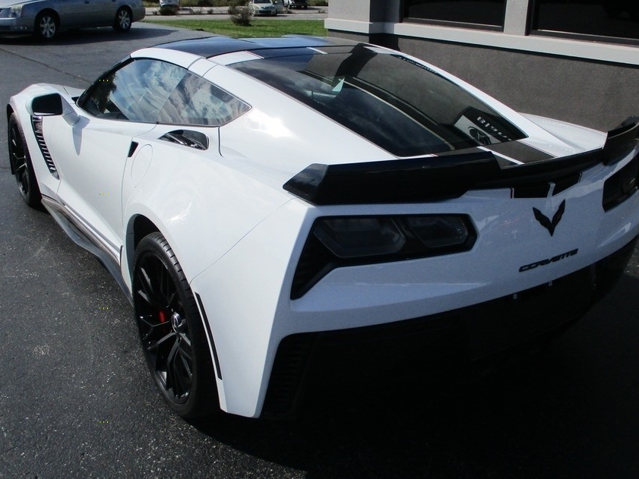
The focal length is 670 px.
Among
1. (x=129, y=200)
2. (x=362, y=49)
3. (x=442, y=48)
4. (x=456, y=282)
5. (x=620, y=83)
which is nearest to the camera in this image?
(x=456, y=282)

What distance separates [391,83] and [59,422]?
2.05 meters

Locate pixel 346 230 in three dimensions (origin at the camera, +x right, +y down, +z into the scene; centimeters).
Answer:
(8, -3, 202)

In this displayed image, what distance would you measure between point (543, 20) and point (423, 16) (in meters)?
2.11

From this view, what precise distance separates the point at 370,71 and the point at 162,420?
1.84 m

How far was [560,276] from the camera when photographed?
2.34 m

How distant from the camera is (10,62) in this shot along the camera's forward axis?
518 inches

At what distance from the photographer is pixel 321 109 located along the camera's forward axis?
2720mm

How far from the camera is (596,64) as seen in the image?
7.06 metres

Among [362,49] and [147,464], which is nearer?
[147,464]

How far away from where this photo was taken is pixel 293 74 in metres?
3.02

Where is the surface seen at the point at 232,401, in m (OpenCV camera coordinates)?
(-0.28, 0.53, 2.22)

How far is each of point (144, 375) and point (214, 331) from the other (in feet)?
3.18

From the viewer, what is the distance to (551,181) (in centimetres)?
225

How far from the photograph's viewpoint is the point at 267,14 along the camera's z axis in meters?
48.2

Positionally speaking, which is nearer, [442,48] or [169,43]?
[169,43]

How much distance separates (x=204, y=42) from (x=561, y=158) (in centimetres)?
214

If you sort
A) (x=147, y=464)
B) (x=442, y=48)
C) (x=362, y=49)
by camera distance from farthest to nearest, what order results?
(x=442, y=48) → (x=362, y=49) → (x=147, y=464)

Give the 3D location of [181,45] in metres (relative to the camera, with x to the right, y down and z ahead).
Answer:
(-0.74, -1.04, 3.57)

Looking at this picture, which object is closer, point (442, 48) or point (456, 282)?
point (456, 282)

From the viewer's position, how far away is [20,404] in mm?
2805

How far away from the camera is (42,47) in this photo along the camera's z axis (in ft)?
50.4

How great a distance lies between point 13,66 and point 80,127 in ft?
34.1
